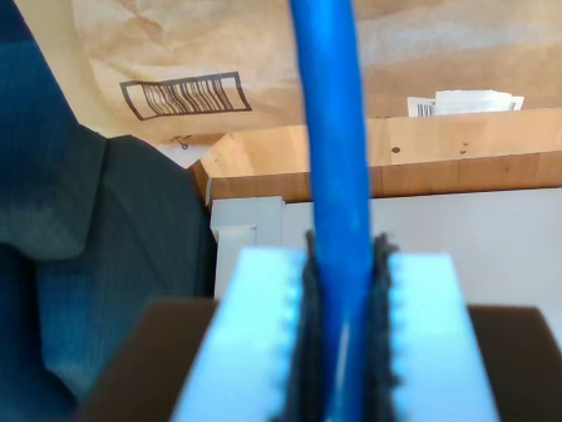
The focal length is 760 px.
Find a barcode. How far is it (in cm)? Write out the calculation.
Pixel: (217, 93)
Edges: (126, 101), (242, 91)
Apparent size = sqrt((242 - 126)^2 + (101 - 91)^2) = 116 px
Actual size: about 7.2 cm
Depth = focal length * actual size / apparent size = 760 * 7.2 / 116 = 47.2 cm
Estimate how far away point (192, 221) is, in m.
1.865
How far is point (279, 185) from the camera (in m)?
2.122
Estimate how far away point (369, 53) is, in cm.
45.2
